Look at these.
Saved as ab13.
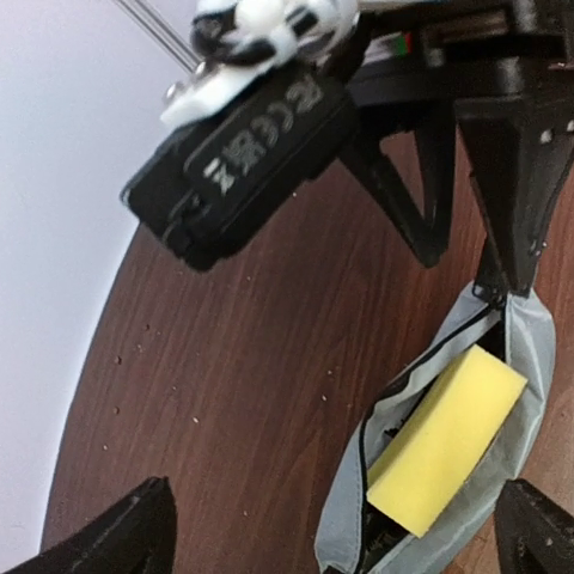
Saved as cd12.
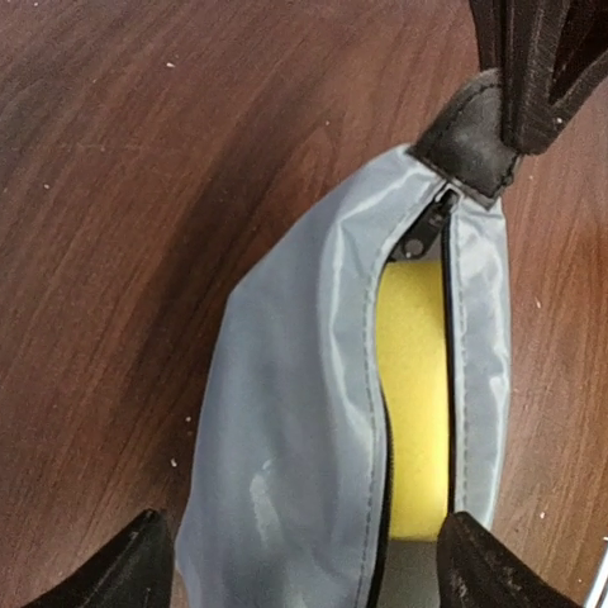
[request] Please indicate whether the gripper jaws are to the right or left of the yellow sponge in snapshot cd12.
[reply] left
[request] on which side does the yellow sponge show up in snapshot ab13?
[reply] right
